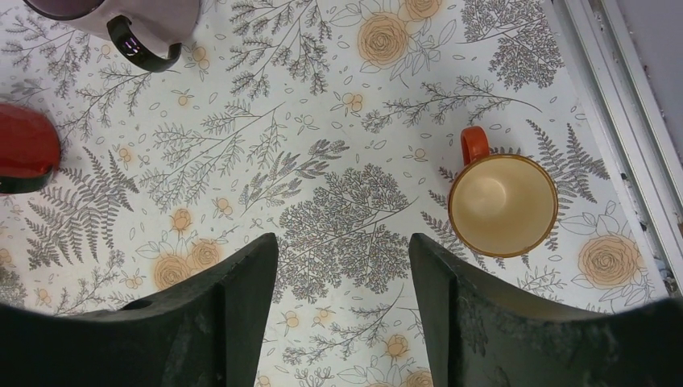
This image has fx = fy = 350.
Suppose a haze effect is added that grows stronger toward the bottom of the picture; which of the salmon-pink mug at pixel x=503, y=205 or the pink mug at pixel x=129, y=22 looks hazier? the salmon-pink mug
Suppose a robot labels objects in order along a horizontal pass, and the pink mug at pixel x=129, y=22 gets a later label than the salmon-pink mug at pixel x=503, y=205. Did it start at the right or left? right
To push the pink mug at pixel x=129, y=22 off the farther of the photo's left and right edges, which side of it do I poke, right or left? left
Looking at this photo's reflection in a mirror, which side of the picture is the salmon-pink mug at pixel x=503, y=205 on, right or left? left
